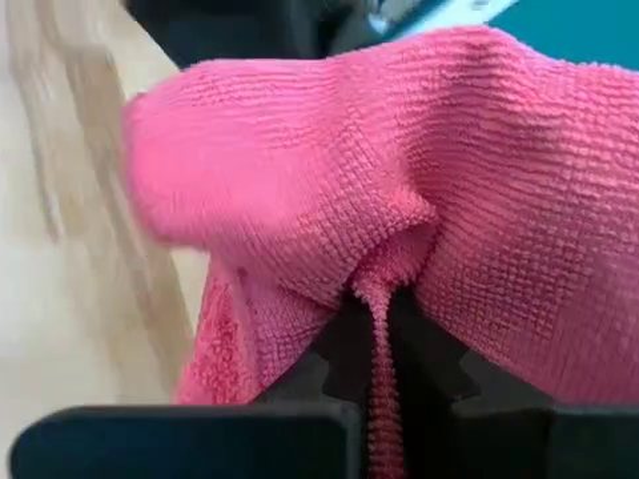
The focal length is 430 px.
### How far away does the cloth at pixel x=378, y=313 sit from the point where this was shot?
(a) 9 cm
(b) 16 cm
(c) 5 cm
(a)

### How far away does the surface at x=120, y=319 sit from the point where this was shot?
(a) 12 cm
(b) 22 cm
(b)

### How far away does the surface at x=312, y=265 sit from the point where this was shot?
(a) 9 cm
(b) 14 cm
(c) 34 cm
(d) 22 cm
(a)

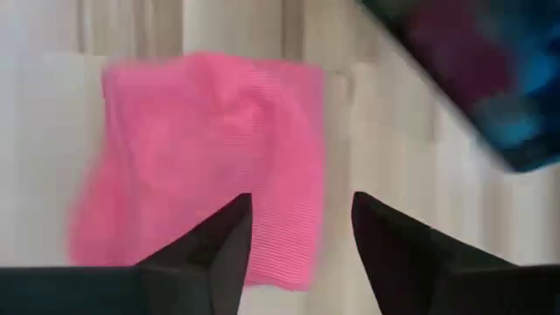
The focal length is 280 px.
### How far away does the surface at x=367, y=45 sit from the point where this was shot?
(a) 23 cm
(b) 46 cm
(a)

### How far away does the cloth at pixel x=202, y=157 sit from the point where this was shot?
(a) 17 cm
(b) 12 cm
(a)

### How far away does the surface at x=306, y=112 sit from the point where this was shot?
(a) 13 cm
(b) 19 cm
(b)

